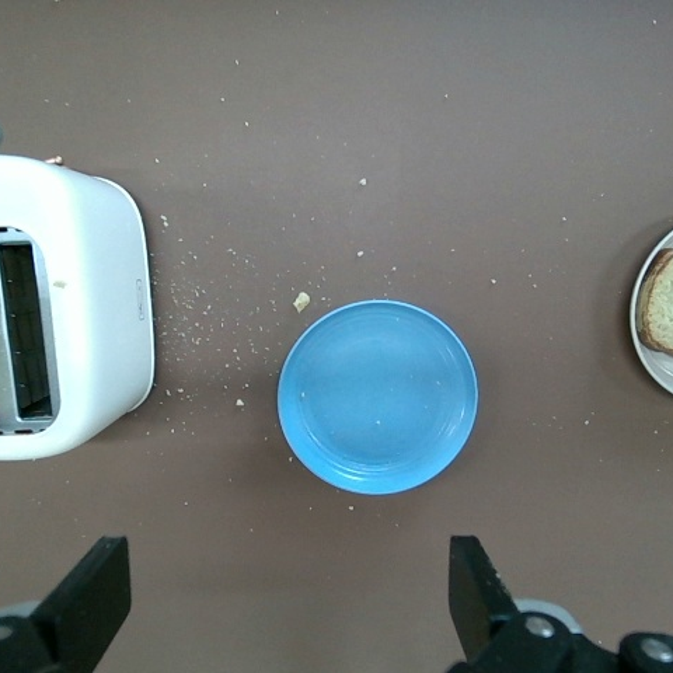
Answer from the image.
**Question:** In the approach direction, what's the distance between the fingertips and the toaster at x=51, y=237 in centimeters? Format: JSON
**Answer:** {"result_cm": 22.1}

**Question:** What would it take, sideways and vertically, for the arm to point at the toaster in centimeters? Format: JSON Positive means right and up.
**Answer:** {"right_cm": -18.0, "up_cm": 11.6}

**Question:** teleop check: sideways distance from claw to the blue plate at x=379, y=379 in centimeters? Format: JSON Positive means right.
**Answer:** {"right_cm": 6.4}

**Question:** How far does the hand have to reach forward to get level with the blue plate in centimeters? Format: JSON
**Answer:** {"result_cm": 38.8}

